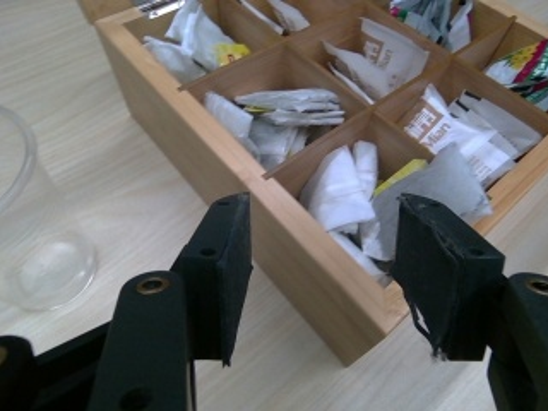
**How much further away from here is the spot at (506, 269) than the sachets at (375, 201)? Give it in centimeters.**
around 4.5 centimetres

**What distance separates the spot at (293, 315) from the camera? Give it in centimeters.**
around 20.6 centimetres

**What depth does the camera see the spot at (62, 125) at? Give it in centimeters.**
around 27.8 centimetres

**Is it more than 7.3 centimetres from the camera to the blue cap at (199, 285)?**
blue cap not found

